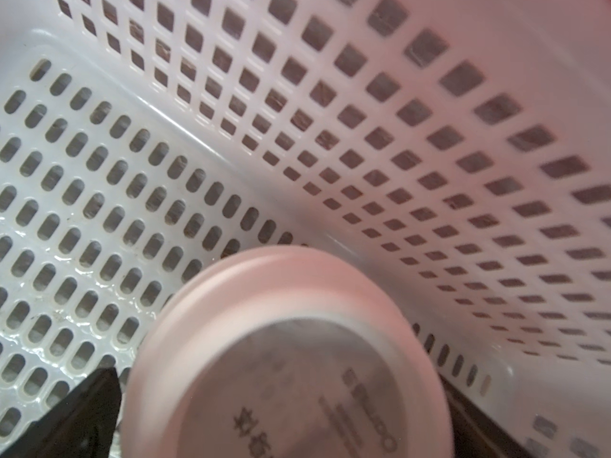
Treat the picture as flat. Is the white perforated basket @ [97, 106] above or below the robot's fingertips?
above

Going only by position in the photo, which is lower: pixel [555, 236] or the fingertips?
the fingertips

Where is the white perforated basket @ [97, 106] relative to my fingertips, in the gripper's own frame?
left by 0.068 m, up by 0.063 m, forward by 0.072 m

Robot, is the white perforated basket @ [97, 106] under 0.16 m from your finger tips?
yes

